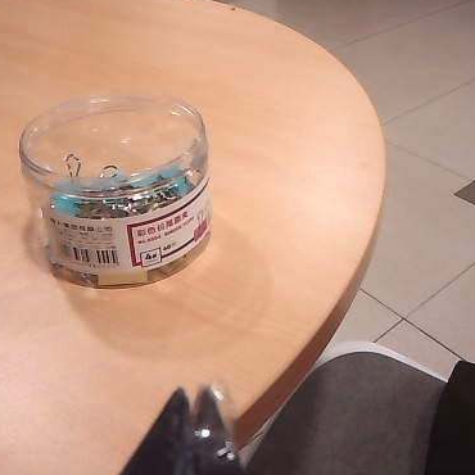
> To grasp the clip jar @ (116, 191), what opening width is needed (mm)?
Probably around 91 millimetres.
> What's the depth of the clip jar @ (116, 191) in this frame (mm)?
About 280 millimetres from the camera.
